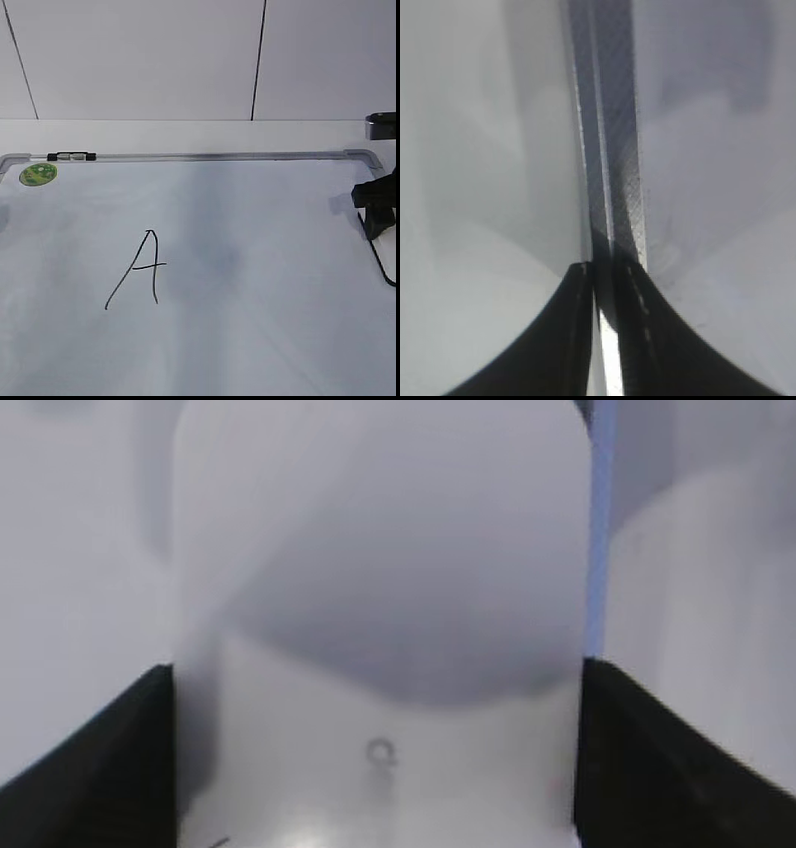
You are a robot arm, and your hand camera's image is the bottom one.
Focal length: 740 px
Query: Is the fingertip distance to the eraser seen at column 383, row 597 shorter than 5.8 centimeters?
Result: yes
